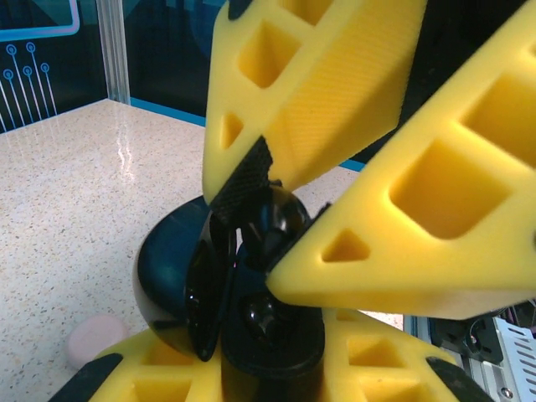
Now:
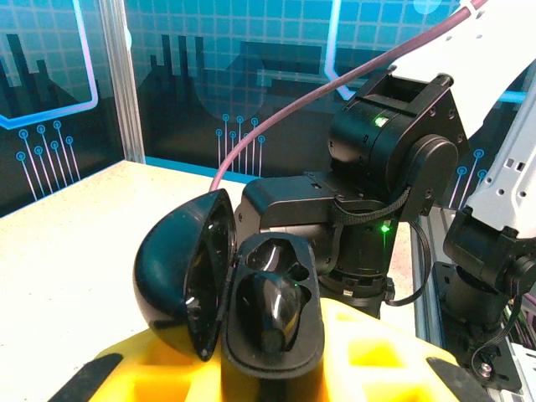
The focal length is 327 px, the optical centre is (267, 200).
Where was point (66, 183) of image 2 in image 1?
[41, 117]
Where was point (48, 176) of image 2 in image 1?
[20, 105]
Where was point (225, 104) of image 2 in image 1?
hidden
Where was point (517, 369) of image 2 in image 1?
[499, 342]
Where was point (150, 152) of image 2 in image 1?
[136, 92]
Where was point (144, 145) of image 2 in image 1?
[130, 84]
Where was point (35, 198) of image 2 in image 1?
[5, 129]
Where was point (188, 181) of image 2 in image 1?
[176, 127]
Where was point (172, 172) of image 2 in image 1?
[159, 116]
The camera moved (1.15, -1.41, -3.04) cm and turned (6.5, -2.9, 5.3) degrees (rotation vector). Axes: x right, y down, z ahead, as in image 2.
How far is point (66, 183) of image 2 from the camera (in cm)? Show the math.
Match in image 1: (41, 117)
Lens distortion: small
Without the rotation = (41, 117) rotated by (-6.5, 2.9, -5.3) degrees = (64, 177)
Parallax in y = 177 − 183 = -6 px, too small to triangulate
Depth ≈ 73.0 cm
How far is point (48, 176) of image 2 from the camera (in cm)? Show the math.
Match in image 1: (20, 105)
Lens distortion: small
Without the rotation = (20, 105) rotated by (-6.5, 2.9, -5.3) degrees = (44, 168)
Parallax in y = 168 − 176 = -8 px, too small to triangulate
Depth ≈ 68.8 cm
